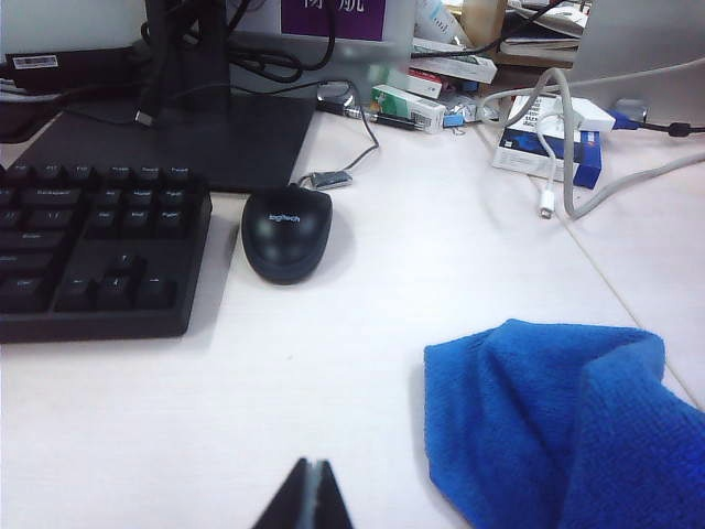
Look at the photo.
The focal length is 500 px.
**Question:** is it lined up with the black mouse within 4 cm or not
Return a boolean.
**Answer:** False

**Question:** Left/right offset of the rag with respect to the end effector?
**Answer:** Right 10 cm.

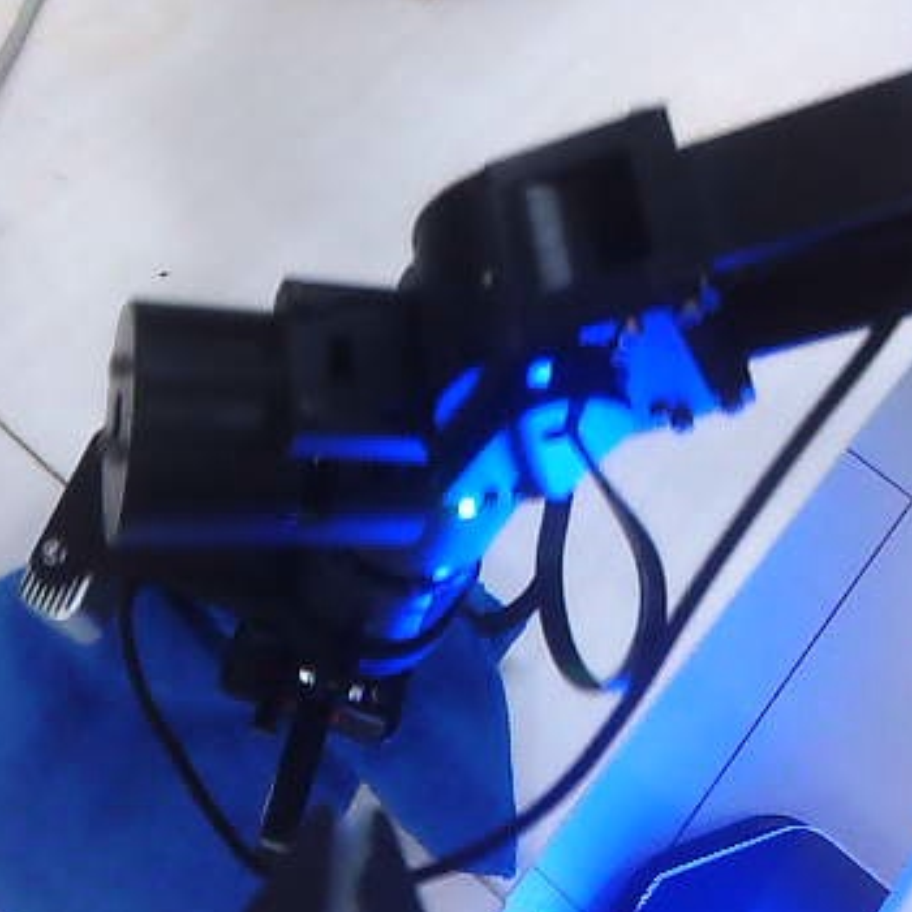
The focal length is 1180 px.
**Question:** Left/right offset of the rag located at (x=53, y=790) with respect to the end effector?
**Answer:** Left 14 cm.

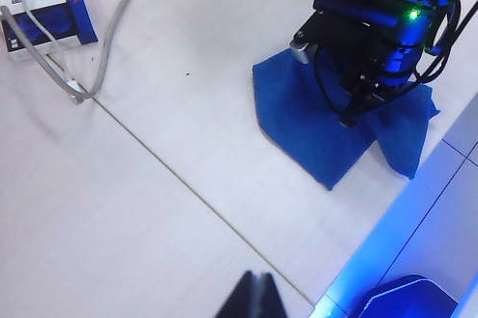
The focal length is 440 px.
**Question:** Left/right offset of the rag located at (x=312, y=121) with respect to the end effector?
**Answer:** Right 2 cm.

